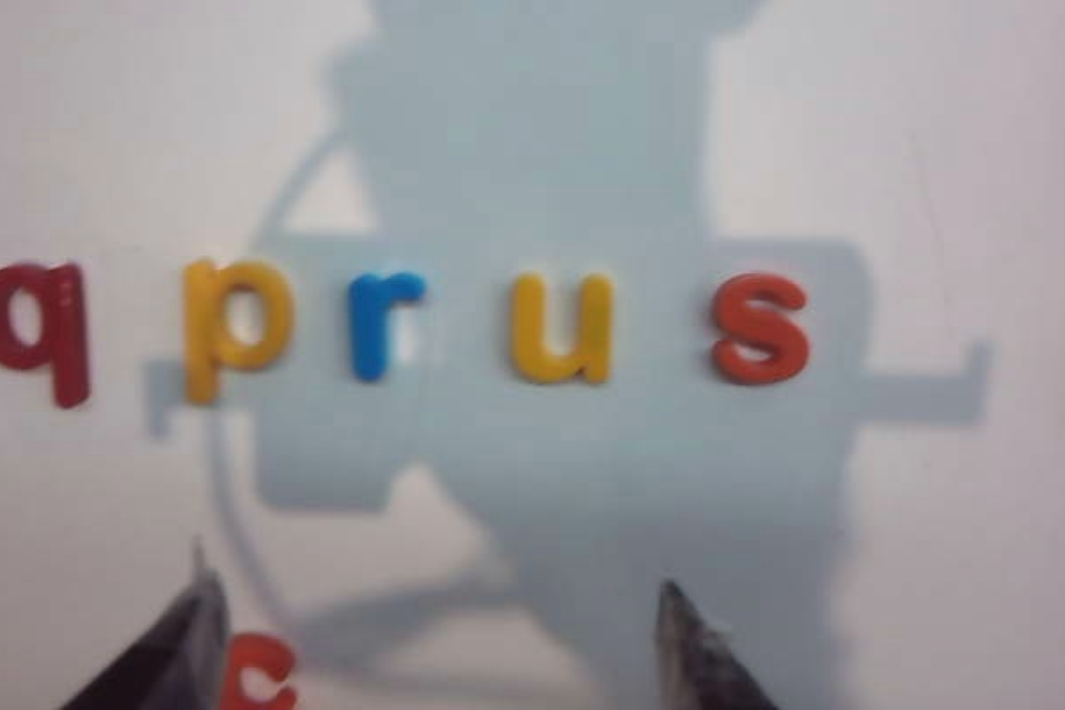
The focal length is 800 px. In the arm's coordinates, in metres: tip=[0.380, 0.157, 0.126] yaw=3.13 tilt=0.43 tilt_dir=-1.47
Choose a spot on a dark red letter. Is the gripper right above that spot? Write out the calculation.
Dark red letter: pixel (755, 327)
Spot straight below the gripper: (500, 399)
Error right in the picture ≈ 0.055 m
Error up in the picture ≈ 0.019 m
Picture right, in the arm's axes = (cos(yaw), sin(yaw)) = (cos(3.13), sin(3.13)) = (-1.000, 0.012)
Picture up, in the arm's axes = (-sin(yaw), cos(yaw)) = (-0.012, -1.000)
Move = error right × picture right + error up × picture up = 0.055 × (-1.000, 0.012) + 0.019 × (-0.012, -1.000) = (-0.055, -0.018) m
Goal = tip + move = (0.380, 0.157) + (-0.055, -0.018) = (0.325, 0.139) m
Length of the move = √((-0.055)² + (-0.018)²) = 0.058 m
Lined up (within 0.02 m)? 0.058 ≥ 0.02, so no
